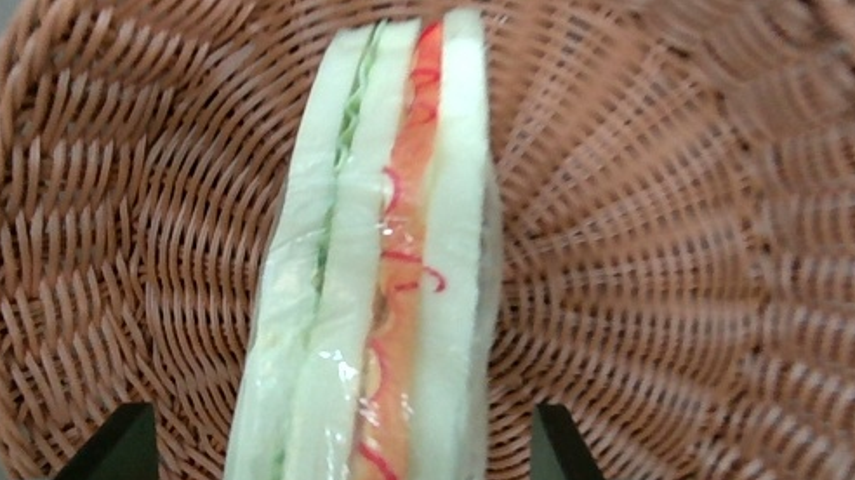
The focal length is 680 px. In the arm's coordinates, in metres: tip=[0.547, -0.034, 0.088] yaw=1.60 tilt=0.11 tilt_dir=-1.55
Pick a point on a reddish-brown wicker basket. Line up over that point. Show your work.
Reddish-brown wicker basket: pixel (690, 193)
Where the gripper would land: (349, 418)
Gap right in the picture ≈ 0.099 m
Gap up in the picture ≈ 0.044 m
Picture right, in the arm's axes = (cos(yaw), sin(yaw)) = (cos(1.60), sin(1.60)) = (-0.029, 1.000)
Picture up, in the arm's axes = (-sin(yaw), cos(yaw)) = (-1.000, -0.029)
Move = gap right · picture right + gap up · picture up = 0.099 · (-0.029, 1.000) + 0.044 · (-1.000, -0.029) = (-0.047, 0.098) m
Goal = tip + move = (0.547, -0.034) + (-0.047, 0.098) = (0.500, 0.064) m
Length of the move = √((-0.047)² + 0.098²) = 0.109 m
Lined up before the move (within 0.02 m)? 0.109 ≥ 0.02, so no
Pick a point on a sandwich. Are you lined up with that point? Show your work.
Sandwich: pixel (369, 315)
Where the gripper would land: (349, 418)
Gap right in the picture ≈ 0.009 m
Gap up in the picture ≈ 0.032 m
Picture right, in the arm's axes = (cos(yaw), sin(yaw)) = (cos(1.60), sin(1.60)) = (-0.029, 1.000)
Picture up, in the arm's axes = (-sin(yaw), cos(yaw)) = (-1.000, -0.029)
Move = gap right · picture right + gap up · picture up = 0.009 · (-0.029, 1.000) + 0.032 · (-1.000, -0.029) = (-0.032, 0.008) m
Goal = tip + move = (0.547, -0.034) + (-0.032, 0.008) = (0.515, -0.026) m
Length of the move = √((-0.032)² + 0.008²) = 0.033 m
Lined up (within 0.02 m)? 0.033 ≥ 0.02, so no
